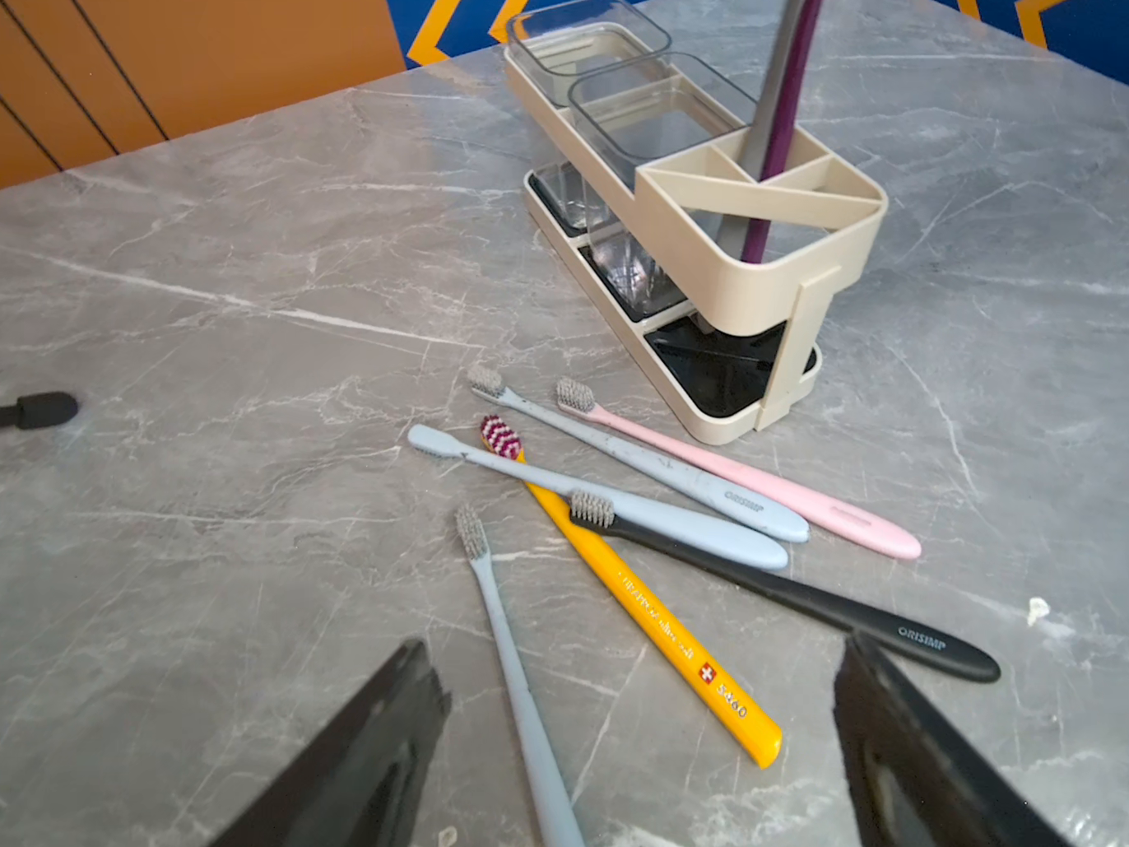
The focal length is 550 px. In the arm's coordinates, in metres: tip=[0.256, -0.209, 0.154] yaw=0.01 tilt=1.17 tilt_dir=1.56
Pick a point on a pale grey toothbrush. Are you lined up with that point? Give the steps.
Pale grey toothbrush: at (523, 689)
Spot straight below the gripper: (622, 767)
Error right in the image: about -0.039 m
Error up in the image: about 0.022 m
Image right, in the arm's axes = (cos(yaw), sin(yaw)) = (cos(0.01), sin(0.01)) = (1.000, 0.010)
Image up, in the arm's axes = (-sin(yaw), cos(yaw)) = (-0.010, 1.000)
Move = error right * image right + error up * image up = -0.039 * (1.000, 0.010) + 0.022 * (-0.010, 1.000) = (-0.039, 0.022) m
Goal = tip + move = (0.256, -0.209) + (-0.039, 0.022) = (0.217, -0.187) m
Distance to move = sqrt((-0.039)^2 + 0.022^2) = 0.045 m
Lined up (within 0.02 m)? 0.045 >= 0.02, so no
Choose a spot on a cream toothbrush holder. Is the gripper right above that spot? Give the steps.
Cream toothbrush holder: at (799, 349)
Spot straight below the gripper: (622, 767)
Error right in the image: about 0.074 m
Error up in the image: about 0.137 m
Image right, in the arm's axes = (cos(yaw), sin(yaw)) = (cos(0.01), sin(0.01)) = (1.000, 0.010)
Image up, in the arm's axes = (-sin(yaw), cos(yaw)) = (-0.010, 1.000)
Move = error right * image right + error up * image up = 0.074 * (1.000, 0.010) + 0.137 * (-0.010, 1.000) = (0.073, 0.138) m
Goal = tip + move = (0.256, -0.209) + (0.073, 0.138) = (0.329, -0.071) m
Distance to move = sqrt(0.073^2 + 0.138^2) = 0.156 m
Lined up (within 0.02 m)? 0.156 >= 0.02, so no
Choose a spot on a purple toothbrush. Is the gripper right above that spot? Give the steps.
Purple toothbrush: at (783, 94)
Spot straight below the gripper: (622, 767)
Error right in the image: about 0.061 m
Error up in the image: about 0.204 m
Image right, in the arm's axes = (cos(yaw), sin(yaw)) = (cos(0.01), sin(0.01)) = (1.000, 0.010)
Image up, in the arm's axes = (-sin(yaw), cos(yaw)) = (-0.010, 1.000)
Move = error right * image right + error up * image up = 0.061 * (1.000, 0.010) + 0.204 * (-0.010, 1.000) = (0.059, 0.205) m
Goal = tip + move = (0.256, -0.209) + (0.059, 0.205) = (0.315, -0.004) m
Distance to move = sqrt(0.059^2 + 0.205^2) = 0.213 m
Lined up (within 0.02 m)? 0.213 >= 0.02, so no
